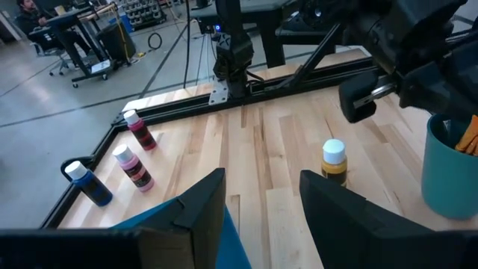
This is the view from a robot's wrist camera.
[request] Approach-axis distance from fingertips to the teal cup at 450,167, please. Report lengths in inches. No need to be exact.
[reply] 5 inches
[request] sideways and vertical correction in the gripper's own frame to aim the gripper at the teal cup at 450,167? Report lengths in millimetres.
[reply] Right by 207 millimetres; down by 59 millimetres
